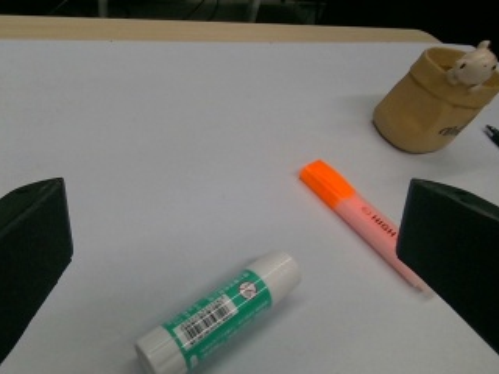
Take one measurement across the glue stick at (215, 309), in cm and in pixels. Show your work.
True span ≈ 2.2 cm
Edges: (207, 296), (232, 334)
Span in pixels = √((232 - 207)² + (334 - 296)²) = 45 px
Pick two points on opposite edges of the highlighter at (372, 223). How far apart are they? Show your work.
True span ≈ 2.3 cm
Edges: (360, 236), (382, 214)
Span in pixels = √((382 - 360)² + (236 - 214)²) = 31 px
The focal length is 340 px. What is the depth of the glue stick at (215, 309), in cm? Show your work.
Depth = focal length × true span / span in pixels = 340 × 2.2 / 45 = 16.6 cm
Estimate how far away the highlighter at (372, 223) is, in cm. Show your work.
Depth = focal length × true span / span in pixels = 340 × 2.3 / 31 = 25.2 cm
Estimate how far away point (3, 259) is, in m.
0.064
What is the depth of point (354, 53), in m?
0.461
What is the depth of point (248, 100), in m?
0.341
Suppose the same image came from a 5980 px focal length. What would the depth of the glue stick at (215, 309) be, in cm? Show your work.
Depth = focal length × true span / span in pixels = 5980 × 2.2 / 45 = 292.4 cm
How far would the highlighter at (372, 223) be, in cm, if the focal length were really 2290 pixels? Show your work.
Depth = focal length × true span / span in pixels = 2290 × 2.3 / 31 = 169.9 cm
